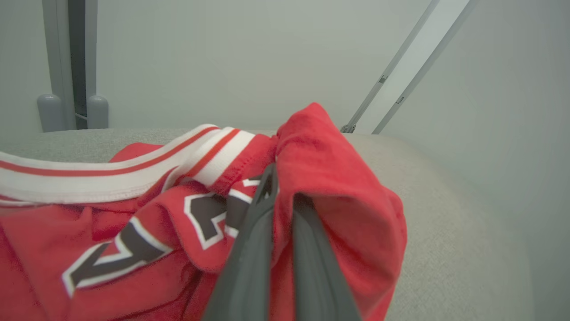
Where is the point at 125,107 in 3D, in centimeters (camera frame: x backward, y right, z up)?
(-52.3, -38.5, 12.4)

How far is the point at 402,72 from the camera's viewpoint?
1115mm

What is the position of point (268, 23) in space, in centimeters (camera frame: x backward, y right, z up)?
(-58.6, -3.9, 36.5)

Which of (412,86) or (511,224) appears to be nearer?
(511,224)

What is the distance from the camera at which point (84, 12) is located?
1.208 ft

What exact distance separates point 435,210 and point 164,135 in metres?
0.512

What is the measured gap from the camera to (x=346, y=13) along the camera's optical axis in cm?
70.8

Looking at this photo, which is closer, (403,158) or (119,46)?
(119,46)

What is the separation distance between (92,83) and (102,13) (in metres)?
0.146

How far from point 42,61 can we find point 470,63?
4.375 ft

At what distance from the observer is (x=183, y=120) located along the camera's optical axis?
2.097 feet

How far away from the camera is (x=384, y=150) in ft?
1.960

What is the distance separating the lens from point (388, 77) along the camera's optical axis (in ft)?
3.825

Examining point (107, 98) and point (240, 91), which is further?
point (240, 91)

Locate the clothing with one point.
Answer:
(343,179)

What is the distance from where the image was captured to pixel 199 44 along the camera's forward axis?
1.708ft

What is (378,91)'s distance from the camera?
3.924 ft

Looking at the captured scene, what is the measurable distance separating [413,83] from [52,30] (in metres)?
1.304
